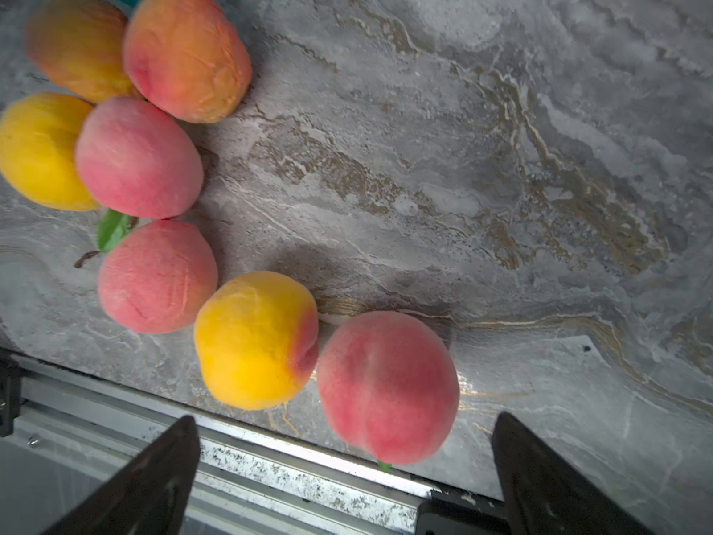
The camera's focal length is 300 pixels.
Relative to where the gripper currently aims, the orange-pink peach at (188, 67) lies 0.099 metres left and 0.105 metres up.
